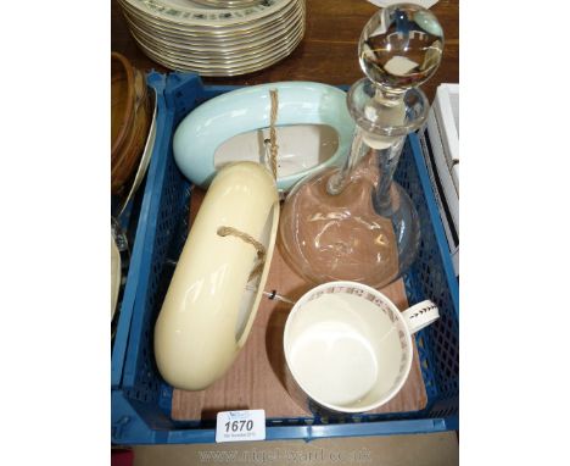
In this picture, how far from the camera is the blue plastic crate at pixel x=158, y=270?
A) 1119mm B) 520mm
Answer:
B)
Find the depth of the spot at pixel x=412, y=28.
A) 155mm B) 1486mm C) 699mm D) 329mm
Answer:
D)
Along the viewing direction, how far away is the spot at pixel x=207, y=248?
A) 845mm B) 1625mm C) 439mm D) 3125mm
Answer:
C)
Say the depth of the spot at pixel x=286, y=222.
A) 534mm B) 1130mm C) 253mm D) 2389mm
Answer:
A)
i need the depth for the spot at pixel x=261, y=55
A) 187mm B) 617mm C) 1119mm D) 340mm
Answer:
B)
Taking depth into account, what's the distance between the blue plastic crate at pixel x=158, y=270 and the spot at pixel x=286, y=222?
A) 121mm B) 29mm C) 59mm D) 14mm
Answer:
A)
